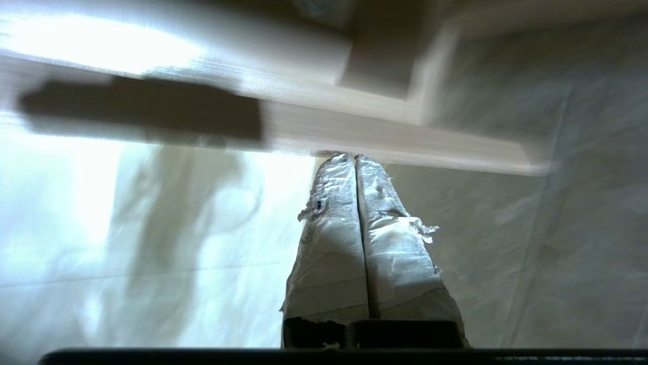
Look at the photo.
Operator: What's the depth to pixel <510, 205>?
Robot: Around 0.309 meters.
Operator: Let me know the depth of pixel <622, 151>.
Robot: About 0.236 meters from the camera.
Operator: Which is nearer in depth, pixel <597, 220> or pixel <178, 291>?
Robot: Pixel <597, 220>, it seems.
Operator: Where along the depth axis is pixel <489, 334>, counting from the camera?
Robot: 0.322 meters, roughly.
